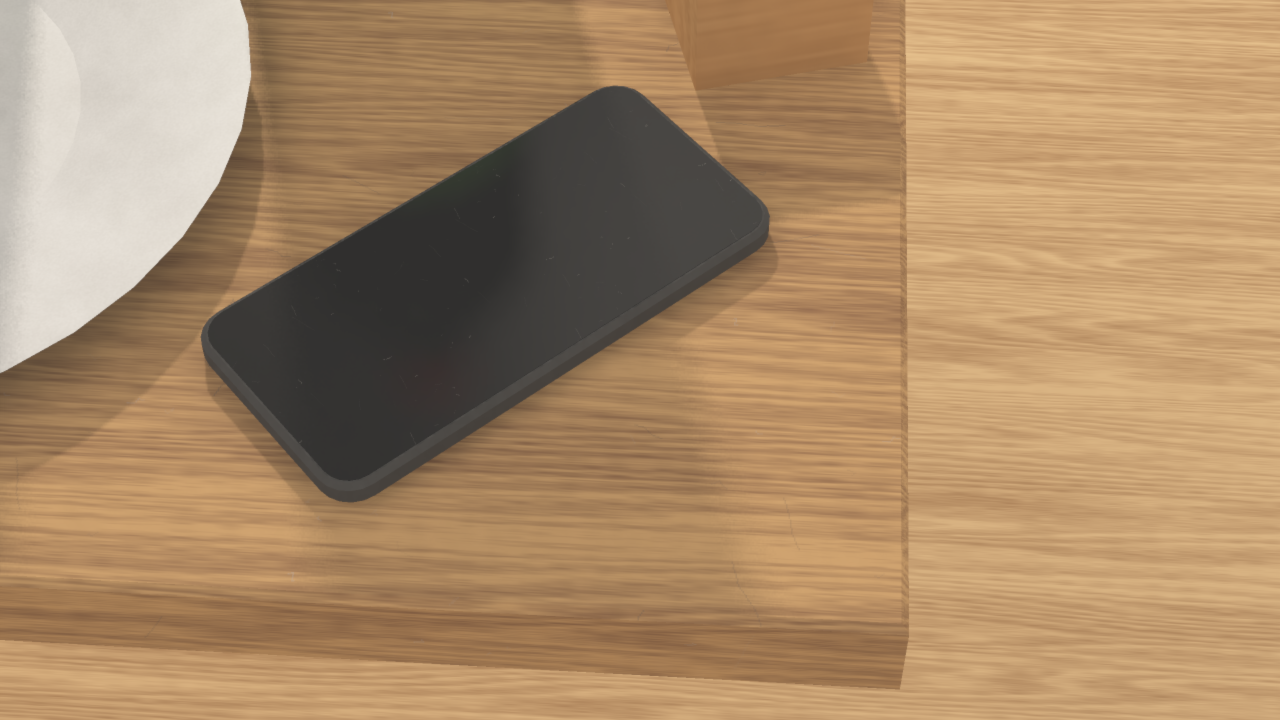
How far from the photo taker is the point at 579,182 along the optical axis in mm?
651

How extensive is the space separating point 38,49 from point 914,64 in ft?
3.31

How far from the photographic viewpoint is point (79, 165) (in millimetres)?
657

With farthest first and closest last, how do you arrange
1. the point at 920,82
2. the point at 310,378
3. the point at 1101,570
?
the point at 920,82, the point at 1101,570, the point at 310,378

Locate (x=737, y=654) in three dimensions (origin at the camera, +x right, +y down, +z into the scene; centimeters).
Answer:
(2.4, 7.2, 58.9)

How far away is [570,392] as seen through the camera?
0.62 metres

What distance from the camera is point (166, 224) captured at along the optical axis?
0.63m

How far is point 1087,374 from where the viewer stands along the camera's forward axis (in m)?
1.47

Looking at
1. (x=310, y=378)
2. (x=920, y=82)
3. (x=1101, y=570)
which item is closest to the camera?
(x=310, y=378)

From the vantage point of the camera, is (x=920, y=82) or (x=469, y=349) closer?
(x=469, y=349)

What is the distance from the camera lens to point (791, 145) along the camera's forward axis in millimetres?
670

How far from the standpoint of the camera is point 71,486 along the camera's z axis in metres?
0.60

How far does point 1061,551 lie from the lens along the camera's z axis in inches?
54.68

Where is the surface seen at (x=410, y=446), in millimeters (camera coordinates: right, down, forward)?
(-57, 21, 598)

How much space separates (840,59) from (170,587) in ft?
0.80

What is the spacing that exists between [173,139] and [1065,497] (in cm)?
85.7

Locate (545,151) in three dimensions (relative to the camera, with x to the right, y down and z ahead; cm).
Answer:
(-2.6, -5.7, 65.8)

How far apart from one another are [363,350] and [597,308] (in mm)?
61

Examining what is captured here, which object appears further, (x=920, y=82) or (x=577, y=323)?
(x=920, y=82)

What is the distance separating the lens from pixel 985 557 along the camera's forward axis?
1386 millimetres

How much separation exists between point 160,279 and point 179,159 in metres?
0.03

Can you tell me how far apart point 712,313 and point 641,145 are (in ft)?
0.18
